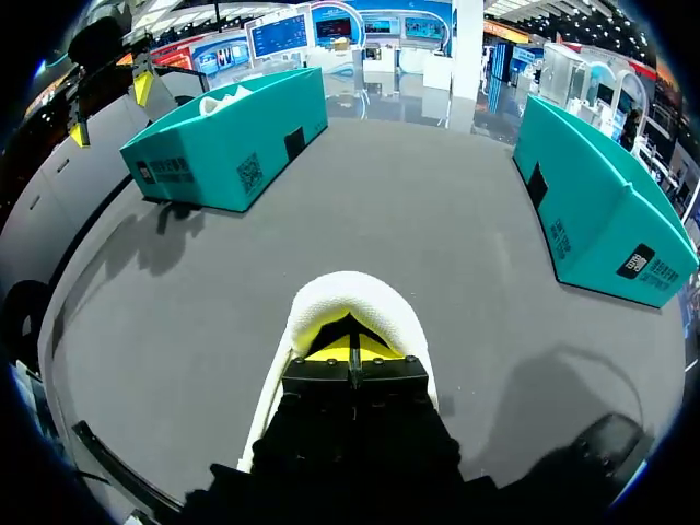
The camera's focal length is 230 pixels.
[request] Range to the point at (440, 357)?
[reply] It's about 16.1 cm away.
[request] Pick the nearer of the point at (240, 341) and the point at (172, 228).
[reply] It looks like the point at (240, 341) is nearer.
[request] Work out how far the point at (268, 170) is from the camera's viewpoint.
[reply] That's 30.5 cm.
[request] How far does the camera sit from the point at (365, 148)?
[reply] Its depth is about 37.0 cm.
[request] How far away from the viewer does the point at (247, 428) sit?
[reply] About 12.7 cm.
